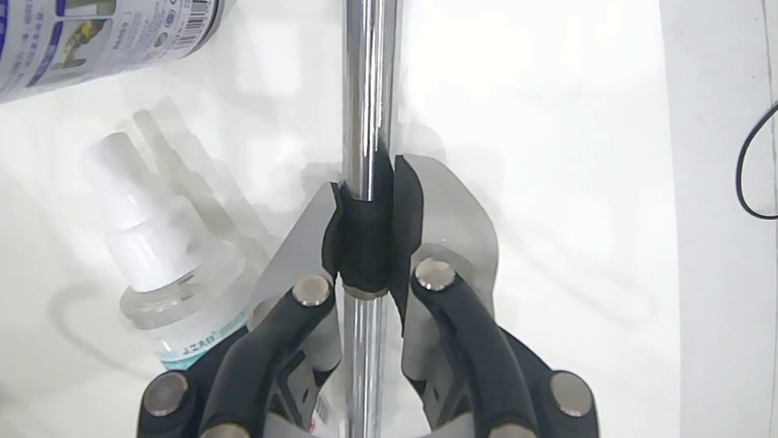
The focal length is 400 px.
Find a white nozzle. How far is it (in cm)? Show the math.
Location: (158, 238)
Endpoints: (98, 141), (181, 276)
Apparent size = √((181 - 98)² + (276 - 141)²) = 158 px
True size ≈ 4.7 cm
Distance from the camera = focal length × true size / apparent size = 400 × 4.7 / 158 = 11.9 cm
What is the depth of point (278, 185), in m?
0.132
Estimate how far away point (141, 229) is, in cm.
10.9
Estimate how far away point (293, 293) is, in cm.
8.3
